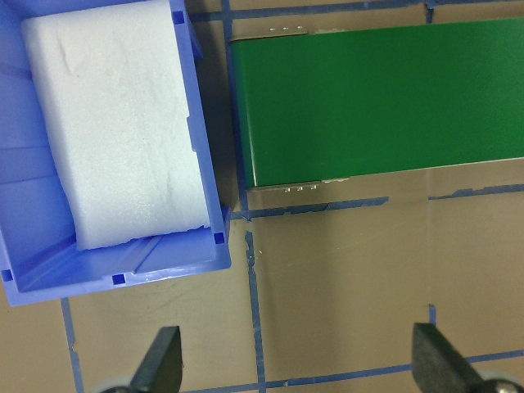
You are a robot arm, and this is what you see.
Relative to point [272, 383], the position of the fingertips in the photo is higher.
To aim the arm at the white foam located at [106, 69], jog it 187 mm left and 168 mm up.
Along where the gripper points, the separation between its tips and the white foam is 274 mm.
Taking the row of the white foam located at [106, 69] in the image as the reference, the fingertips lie below it.
